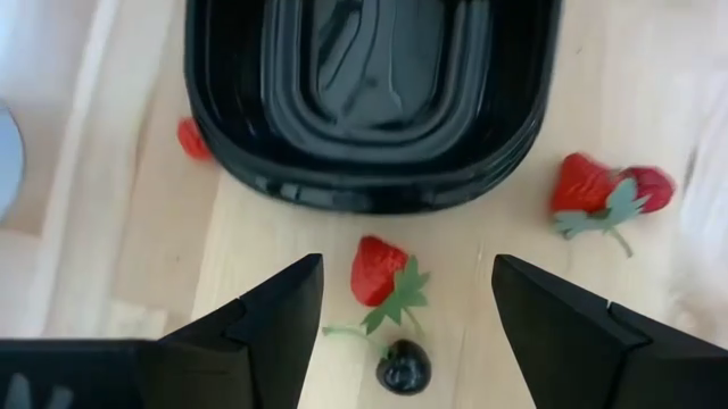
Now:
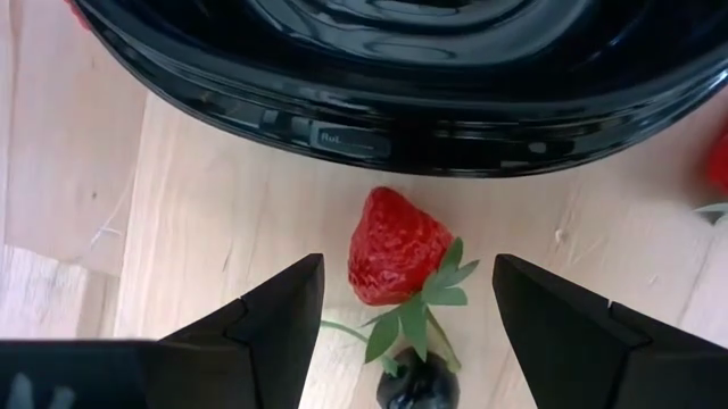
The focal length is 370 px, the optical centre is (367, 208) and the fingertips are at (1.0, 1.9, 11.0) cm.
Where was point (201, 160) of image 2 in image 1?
[252, 227]
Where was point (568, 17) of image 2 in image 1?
[458, 134]
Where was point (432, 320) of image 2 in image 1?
[408, 312]
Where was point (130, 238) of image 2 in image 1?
[200, 283]
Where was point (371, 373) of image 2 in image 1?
[372, 363]
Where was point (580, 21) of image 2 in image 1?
[464, 135]
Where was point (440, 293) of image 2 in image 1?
[409, 294]
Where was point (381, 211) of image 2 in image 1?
[368, 246]
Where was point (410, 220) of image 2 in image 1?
[385, 251]
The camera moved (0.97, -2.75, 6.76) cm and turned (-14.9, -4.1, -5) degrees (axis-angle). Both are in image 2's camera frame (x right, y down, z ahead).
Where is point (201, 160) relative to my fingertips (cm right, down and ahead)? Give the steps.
Same point in image 1: (252, 227)
Lens distortion: small
Without the rotation = (252, 227) rotated by (14.9, 4.1, 5) degrees = (281, 121)
Disparity in x = 281 - 201 = 80 px
Pixels from centre = 281 - 367 = -86 px
Depth = (focal length × move right - pixels from centre × move ahead) / disparity = (370 × 0.97 - (-86) × 6.76) / 80 = (358.9 - (-581.36)) / 80 = 940.26 / 80 = 11.8 cm
Right of the camera = (x - centre x) × depth / focal length = (201 - 367) × 11.8 / 370 = -5.3 cm
Down from the camera = (y - centre y) × depth / focal length = (160 - 208) × 11.8 / 370 = -1.5 cm
From the fingertips = (right, down, depth) - fingertips = (-5.3, -1.5, 11.8) - (1.0, 1.9, 11.0) = (-6.3, -3.4, 0.8) cm
Would the fingertips close on that exact spot? no
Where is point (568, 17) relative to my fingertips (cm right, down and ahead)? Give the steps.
Same point in image 1: (458, 134)
Lens distortion: small
Without the rotation = (458, 134) rotated by (14.9, 4.1, 5) degrees = (508, 34)
Disparity in x = 508 - 568 = -60 px
Pixels from centre = 508 - 367 = 141 px
Depth = (focal length × move right - pixels from centre × move ahead) / disparity = (370 × 0.97 - 141 × 6.76) / (-60) = (358.9 - 953.16) / (-60) = -594.26 / (-60) = 9.9 cm
Right of the camera ≈ 5.5 cm
Down from the camera ≈ -5.2 cm
From the fingertips = (right, down, depth) - fingertips = (5.5, -5.2, 9.9) - (1.0, 1.9, 11.0) = (4.5, -7.1, -1.1) cm
Would the fingertips close on that exact spot? no
